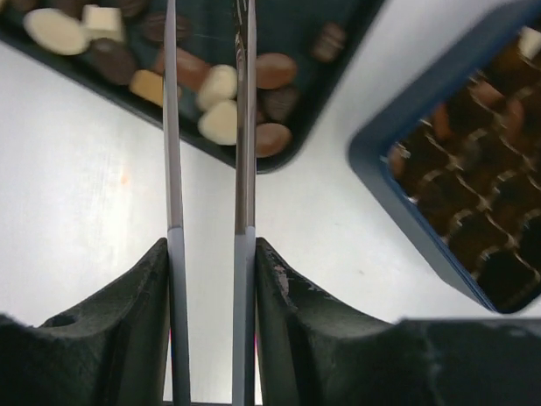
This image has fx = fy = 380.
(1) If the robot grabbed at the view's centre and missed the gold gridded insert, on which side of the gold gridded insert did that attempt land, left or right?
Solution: left
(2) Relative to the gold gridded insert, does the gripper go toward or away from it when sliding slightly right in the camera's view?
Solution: toward
